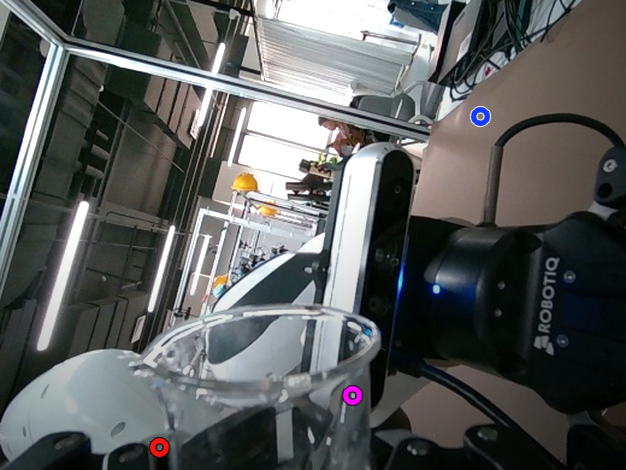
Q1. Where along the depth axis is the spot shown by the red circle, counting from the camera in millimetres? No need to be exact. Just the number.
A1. 111

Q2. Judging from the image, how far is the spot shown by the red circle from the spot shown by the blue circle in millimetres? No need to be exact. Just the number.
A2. 1034

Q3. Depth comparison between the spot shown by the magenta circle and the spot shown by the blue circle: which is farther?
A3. spot shown by the blue circle

